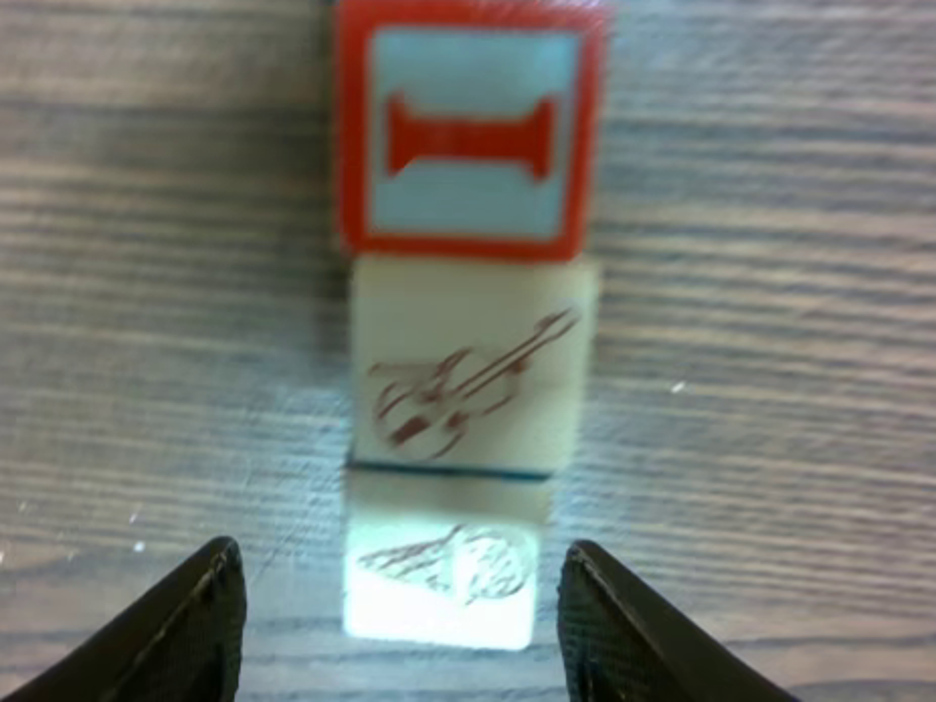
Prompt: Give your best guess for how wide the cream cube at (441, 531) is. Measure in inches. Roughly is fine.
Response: Something like 1 in.

